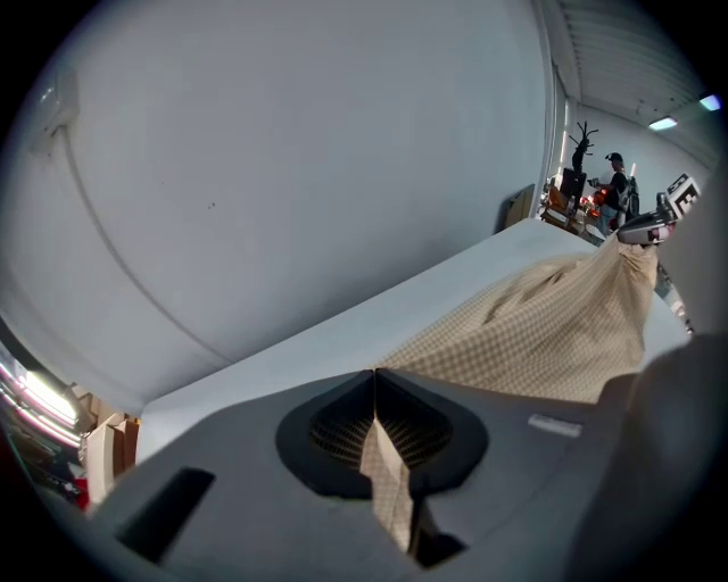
1. Which one is deeper in the image, point (232, 372) or point (316, 147)? Answer in JSON.
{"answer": "point (232, 372)"}
2. Give me the range from the camera to point (295, 176). Measure in mm. Answer in JSON.
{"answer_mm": 195}
3. Depth to point (308, 292), please. Measure in mm. Answer in JSON.
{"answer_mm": 301}
